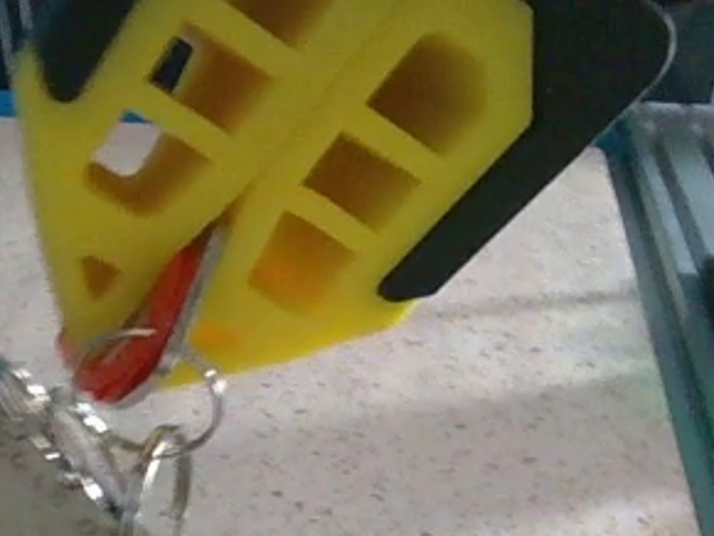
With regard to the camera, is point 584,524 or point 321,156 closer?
point 321,156

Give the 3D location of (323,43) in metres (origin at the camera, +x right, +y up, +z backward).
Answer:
(-0.003, 0.021, -0.094)

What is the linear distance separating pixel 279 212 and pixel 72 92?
2.4 centimetres

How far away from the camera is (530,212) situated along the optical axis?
1.841 feet

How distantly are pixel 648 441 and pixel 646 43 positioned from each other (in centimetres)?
32.6

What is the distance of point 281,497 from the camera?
1.171 feet

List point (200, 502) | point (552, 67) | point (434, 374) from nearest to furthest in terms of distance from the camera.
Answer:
point (552, 67)
point (200, 502)
point (434, 374)

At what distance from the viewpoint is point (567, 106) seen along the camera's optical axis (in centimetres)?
10.1

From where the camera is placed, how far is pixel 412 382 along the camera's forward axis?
0.422 meters

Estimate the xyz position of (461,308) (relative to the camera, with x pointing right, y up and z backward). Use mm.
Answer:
(49, -21, -474)

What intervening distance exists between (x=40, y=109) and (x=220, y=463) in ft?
0.964

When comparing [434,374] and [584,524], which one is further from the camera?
[434,374]

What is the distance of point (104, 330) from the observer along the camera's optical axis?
107 mm

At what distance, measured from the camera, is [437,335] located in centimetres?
45.4

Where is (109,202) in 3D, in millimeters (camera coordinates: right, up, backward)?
(-26, 7, -100)

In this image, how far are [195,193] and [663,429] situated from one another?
1.128ft

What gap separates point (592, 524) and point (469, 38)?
0.294 meters

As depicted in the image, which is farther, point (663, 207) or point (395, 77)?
point (663, 207)

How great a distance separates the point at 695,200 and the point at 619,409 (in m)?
0.206

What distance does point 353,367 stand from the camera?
0.430m

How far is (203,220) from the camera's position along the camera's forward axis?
0.102m

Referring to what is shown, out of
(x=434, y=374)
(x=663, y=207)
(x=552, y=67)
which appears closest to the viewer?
(x=552, y=67)

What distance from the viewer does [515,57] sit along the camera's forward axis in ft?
0.320
